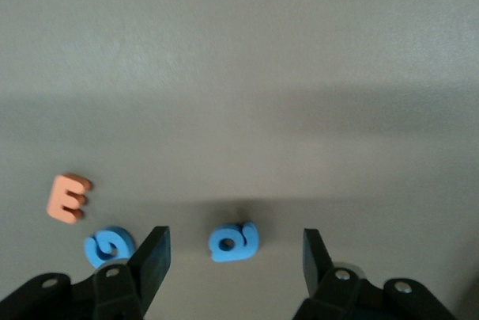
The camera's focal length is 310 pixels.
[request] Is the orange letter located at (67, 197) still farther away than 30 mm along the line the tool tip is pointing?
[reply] Yes
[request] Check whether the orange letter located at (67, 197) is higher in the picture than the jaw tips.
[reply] Yes
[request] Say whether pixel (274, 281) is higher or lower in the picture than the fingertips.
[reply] Lower
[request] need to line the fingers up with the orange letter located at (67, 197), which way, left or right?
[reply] Left!
